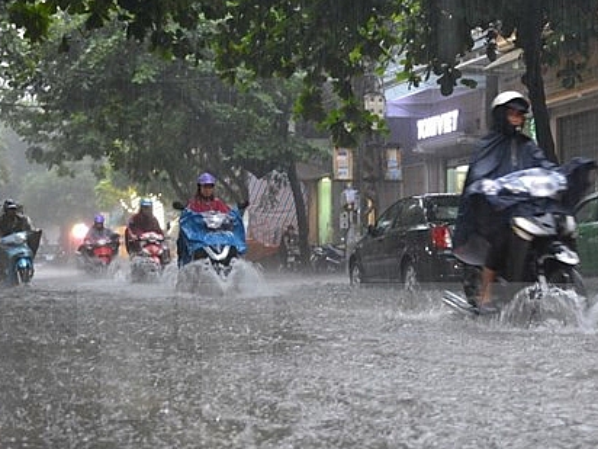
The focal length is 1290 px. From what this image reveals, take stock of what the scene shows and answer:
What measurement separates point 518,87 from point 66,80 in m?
11.6

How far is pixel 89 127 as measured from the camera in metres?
36.5

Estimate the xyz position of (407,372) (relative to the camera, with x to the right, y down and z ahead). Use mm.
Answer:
(577, 791, 6856)

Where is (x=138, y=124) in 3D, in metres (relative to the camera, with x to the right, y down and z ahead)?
(-4.23, -2.64, 34.28)

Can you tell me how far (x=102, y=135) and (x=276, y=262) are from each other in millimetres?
6427

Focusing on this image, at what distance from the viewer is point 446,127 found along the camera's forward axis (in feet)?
112

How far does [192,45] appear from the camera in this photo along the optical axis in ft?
49.4

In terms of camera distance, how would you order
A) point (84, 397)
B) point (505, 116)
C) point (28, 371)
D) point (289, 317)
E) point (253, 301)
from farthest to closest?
point (253, 301)
point (289, 317)
point (505, 116)
point (28, 371)
point (84, 397)

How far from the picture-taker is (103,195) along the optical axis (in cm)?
7146

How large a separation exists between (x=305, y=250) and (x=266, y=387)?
30.1 metres

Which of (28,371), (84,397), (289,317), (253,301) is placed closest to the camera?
(84,397)

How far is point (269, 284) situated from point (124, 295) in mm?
5285

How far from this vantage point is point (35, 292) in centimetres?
1841

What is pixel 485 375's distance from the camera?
261 inches

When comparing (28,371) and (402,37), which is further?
(402,37)

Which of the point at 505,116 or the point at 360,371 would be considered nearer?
the point at 360,371

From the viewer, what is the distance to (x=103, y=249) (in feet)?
92.1

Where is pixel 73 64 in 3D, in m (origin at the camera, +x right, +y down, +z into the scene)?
(-5.79, -4.10, 33.50)

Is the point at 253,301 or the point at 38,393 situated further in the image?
the point at 253,301

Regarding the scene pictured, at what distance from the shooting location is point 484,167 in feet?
32.2

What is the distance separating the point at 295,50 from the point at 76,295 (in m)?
4.63

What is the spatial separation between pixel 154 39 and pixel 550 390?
8414 mm

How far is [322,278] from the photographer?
27.7 meters
